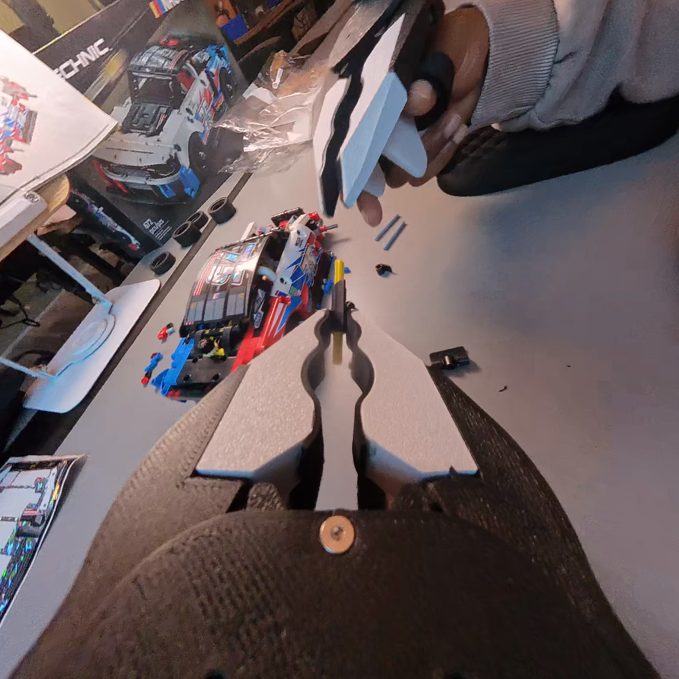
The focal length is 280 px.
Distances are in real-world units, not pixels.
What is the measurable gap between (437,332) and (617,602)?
0.15 metres

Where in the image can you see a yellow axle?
[340, 271]

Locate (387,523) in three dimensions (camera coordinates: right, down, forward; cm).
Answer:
(0.9, 3.3, 5.2)

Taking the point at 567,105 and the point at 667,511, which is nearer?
the point at 667,511

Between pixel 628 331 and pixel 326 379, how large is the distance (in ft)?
0.64

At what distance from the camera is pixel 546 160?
9.66 inches

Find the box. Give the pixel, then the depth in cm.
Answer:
(165, 128), 50.6 cm

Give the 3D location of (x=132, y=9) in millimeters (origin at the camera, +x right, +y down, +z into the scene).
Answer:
(-318, -507, 437)

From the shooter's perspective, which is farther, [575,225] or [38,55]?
[38,55]

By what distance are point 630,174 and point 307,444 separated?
317 mm

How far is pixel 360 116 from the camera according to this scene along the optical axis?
0.478 feet

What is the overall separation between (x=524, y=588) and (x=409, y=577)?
0.02 meters

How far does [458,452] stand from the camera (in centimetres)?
6.8

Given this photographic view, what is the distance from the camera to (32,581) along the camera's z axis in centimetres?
23.7

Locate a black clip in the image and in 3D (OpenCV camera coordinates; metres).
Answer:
(449, 357), at (0.074, 0.012, 0.192)

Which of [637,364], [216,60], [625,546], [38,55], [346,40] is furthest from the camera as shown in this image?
[216,60]

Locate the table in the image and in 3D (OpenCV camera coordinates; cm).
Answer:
[514,330], at (11.9, -0.6, 19.3)

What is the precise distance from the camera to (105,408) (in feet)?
1.08

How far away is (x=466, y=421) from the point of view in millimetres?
76

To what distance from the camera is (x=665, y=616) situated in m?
0.11

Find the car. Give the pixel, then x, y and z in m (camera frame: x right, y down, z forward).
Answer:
[257,305], at (-0.065, -0.027, 0.227)

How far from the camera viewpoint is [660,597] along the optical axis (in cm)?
11.2
